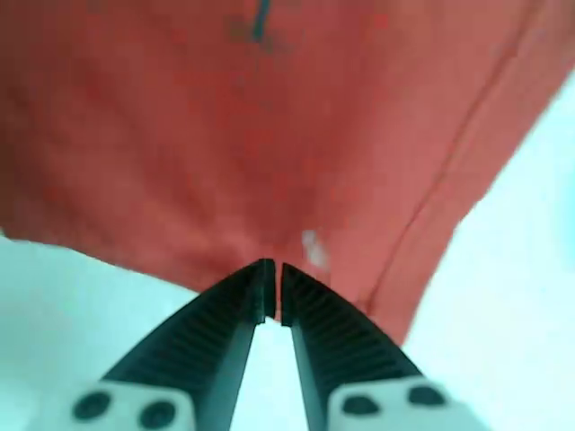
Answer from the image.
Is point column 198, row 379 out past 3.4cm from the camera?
yep
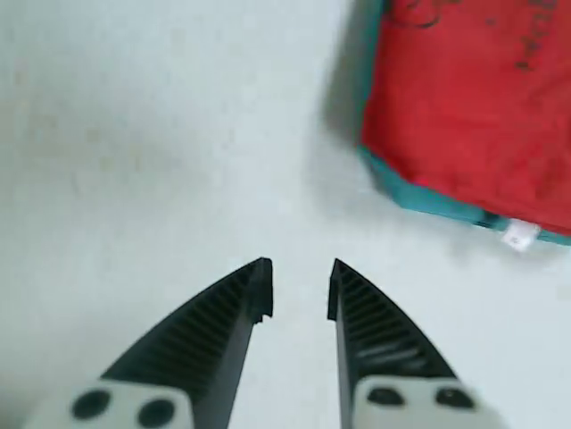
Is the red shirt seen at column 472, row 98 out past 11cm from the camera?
yep
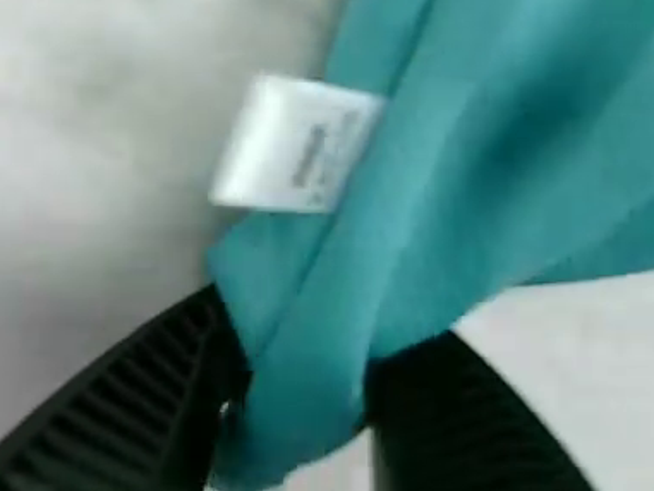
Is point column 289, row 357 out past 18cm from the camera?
nope
